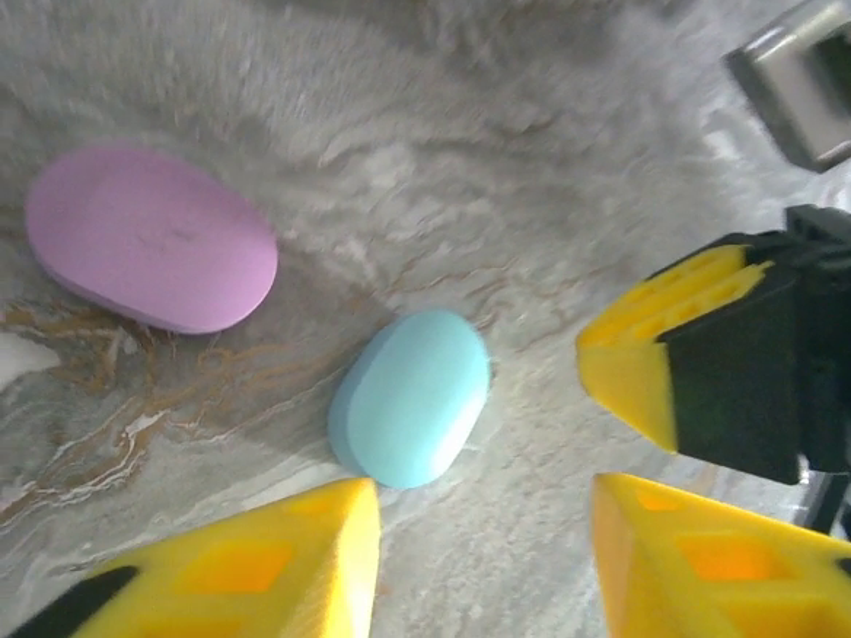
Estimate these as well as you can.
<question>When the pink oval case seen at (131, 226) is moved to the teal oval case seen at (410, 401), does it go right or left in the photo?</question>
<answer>right</answer>
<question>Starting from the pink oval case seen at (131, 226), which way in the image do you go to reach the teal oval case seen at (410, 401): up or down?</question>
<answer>down</answer>
